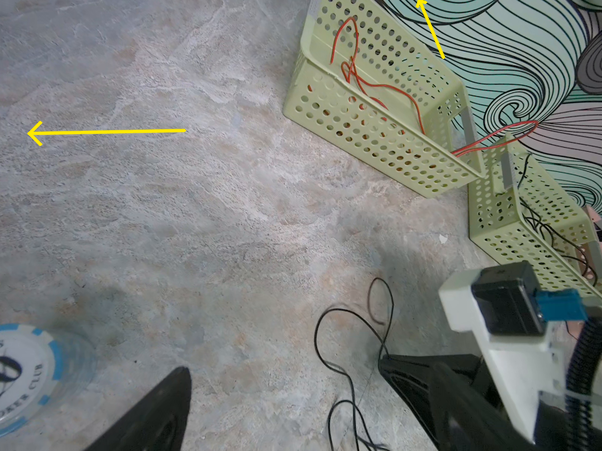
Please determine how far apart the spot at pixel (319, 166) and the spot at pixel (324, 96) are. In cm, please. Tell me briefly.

Looks like 7.5 centimetres.

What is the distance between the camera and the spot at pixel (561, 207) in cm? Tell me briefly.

About 53.1 centimetres.

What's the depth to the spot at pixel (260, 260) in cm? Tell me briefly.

About 24.3 centimetres from the camera.

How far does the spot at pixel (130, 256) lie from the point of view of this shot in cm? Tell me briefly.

Close to 19.7 centimetres.

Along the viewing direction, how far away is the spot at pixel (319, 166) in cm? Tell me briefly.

Estimated at 32.5 centimetres.

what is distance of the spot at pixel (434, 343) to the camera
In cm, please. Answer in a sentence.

It's about 30.8 centimetres away.

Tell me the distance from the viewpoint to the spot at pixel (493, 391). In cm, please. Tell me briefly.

16.5 centimetres or so.

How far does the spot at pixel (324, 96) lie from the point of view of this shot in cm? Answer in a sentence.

I'd say 28.9 centimetres.

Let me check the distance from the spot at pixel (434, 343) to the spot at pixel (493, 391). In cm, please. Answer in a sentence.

It comes to 15.1 centimetres.

